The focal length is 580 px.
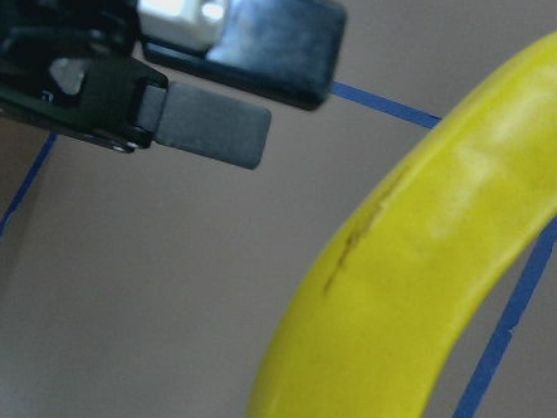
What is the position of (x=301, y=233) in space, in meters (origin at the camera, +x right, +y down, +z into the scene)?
(0.016, 0.017, 0.410)

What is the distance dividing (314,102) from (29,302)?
432 millimetres

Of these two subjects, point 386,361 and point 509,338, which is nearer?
point 386,361

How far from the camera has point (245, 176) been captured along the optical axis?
0.438 meters

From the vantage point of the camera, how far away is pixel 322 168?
0.417 metres

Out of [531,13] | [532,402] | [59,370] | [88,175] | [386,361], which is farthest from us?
[88,175]

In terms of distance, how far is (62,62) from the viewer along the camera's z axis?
0.165 metres

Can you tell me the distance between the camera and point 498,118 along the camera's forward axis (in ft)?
0.368

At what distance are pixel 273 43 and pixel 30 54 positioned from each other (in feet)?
0.171

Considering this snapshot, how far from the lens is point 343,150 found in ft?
1.358

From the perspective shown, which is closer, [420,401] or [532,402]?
[420,401]

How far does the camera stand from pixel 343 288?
0.109 metres

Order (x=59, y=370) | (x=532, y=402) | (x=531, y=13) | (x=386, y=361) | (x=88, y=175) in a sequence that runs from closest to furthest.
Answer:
(x=386, y=361)
(x=532, y=402)
(x=531, y=13)
(x=59, y=370)
(x=88, y=175)

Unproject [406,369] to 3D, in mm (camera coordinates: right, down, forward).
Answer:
(23, 29, 108)

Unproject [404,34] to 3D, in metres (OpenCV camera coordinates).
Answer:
(0.092, -0.127, 0.420)

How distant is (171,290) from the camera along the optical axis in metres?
0.436

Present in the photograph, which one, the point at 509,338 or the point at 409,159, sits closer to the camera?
the point at 409,159

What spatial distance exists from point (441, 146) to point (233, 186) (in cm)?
33.3

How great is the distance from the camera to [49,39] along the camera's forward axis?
0.116 metres

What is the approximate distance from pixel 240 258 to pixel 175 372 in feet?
0.304

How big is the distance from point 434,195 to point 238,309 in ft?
1.041

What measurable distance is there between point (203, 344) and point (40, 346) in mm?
147

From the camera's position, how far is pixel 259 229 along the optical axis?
42.3cm
